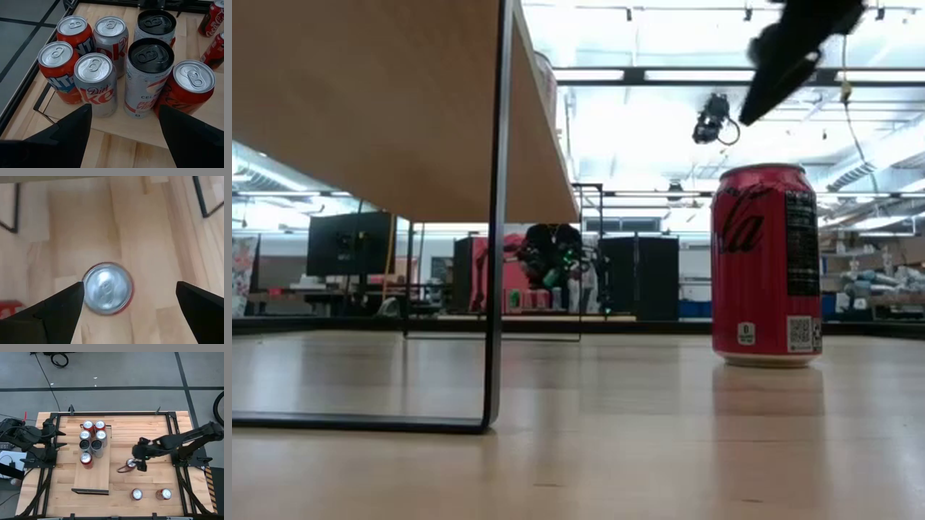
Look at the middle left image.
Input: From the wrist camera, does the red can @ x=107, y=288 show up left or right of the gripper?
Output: left
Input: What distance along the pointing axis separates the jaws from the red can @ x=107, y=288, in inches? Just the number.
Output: 6.0
